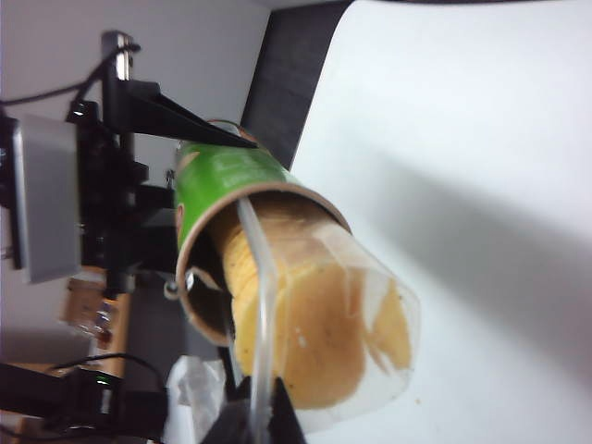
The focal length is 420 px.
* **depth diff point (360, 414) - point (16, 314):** -197cm.
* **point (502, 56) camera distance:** 29cm.
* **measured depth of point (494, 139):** 28cm.
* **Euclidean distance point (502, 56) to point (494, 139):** 6cm.
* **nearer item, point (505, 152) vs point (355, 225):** Point (505, 152).
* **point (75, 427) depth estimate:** 52cm.
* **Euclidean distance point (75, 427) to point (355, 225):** 43cm.
